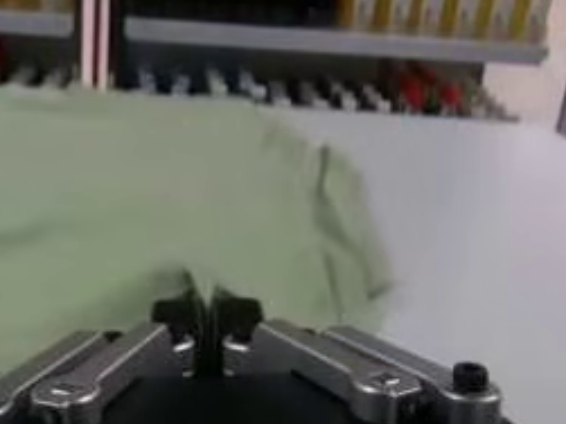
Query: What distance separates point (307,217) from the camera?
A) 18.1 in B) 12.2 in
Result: A)
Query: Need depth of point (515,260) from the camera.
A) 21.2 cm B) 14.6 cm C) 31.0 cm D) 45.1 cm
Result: D)
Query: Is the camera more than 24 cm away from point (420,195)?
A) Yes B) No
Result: A)
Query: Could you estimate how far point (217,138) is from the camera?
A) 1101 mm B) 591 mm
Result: B)
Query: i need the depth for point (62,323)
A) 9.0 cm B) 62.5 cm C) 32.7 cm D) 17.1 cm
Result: C)
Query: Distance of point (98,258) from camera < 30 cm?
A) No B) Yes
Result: A)
